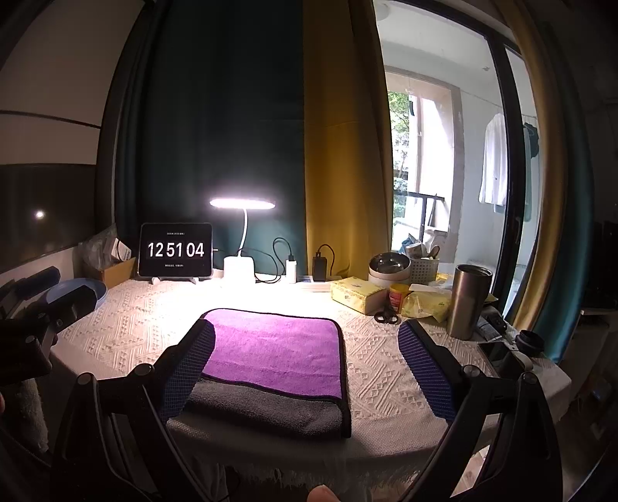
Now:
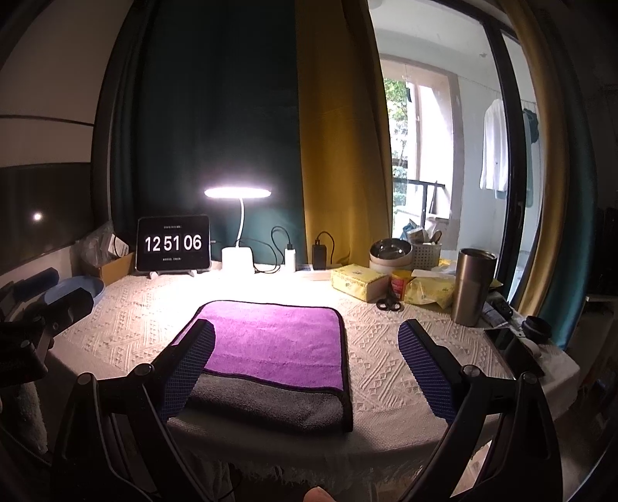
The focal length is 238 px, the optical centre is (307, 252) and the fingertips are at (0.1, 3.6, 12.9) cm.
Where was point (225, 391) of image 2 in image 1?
[230, 398]
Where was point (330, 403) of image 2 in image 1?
[329, 410]
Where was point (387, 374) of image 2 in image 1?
[383, 384]
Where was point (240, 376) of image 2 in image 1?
[243, 383]
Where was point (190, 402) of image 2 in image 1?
[193, 406]
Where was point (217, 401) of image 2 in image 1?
[221, 407]
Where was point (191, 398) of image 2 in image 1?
[195, 403]
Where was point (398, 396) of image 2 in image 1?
[393, 405]
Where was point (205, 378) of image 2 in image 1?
[209, 385]
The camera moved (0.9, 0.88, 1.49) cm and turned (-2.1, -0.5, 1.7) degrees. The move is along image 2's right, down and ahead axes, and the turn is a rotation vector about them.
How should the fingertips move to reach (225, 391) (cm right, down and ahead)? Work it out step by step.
Match in image 1: (230, 398)
Lens distortion: too large to triangulate
Estimated depth ≈ 24.4 cm
Right of the camera ≈ -10.0 cm
Down from the camera ≈ 17.2 cm
Offset = (right, down, depth) - fingertips = (-10.0, 17.2, 24.4) - (0.1, 3.6, 12.9) = (-10.1, 13.6, 11.5) cm
Between the fingers? no
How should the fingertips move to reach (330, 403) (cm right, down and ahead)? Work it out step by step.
Match in image 1: (329, 410)
Lens distortion: too large to triangulate
Estimated depth ≈ 23.6 cm
Right of the camera ≈ 2.7 cm
Down from the camera ≈ 17.6 cm
Offset = (right, down, depth) - fingertips = (2.7, 17.6, 23.6) - (0.1, 3.6, 12.9) = (2.6, 14.0, 10.7) cm
Between the fingers? no
